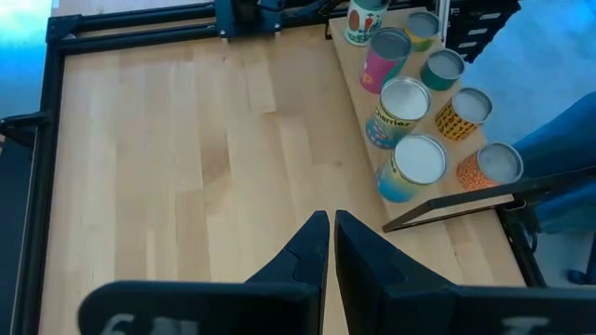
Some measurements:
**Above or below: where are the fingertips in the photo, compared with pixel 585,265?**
above

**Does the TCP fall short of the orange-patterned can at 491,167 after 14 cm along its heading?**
yes

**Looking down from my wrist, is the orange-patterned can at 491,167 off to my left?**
no

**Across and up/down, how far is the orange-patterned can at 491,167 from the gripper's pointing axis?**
right 25.4 cm, then down 8.3 cm

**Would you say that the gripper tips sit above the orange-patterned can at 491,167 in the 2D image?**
no

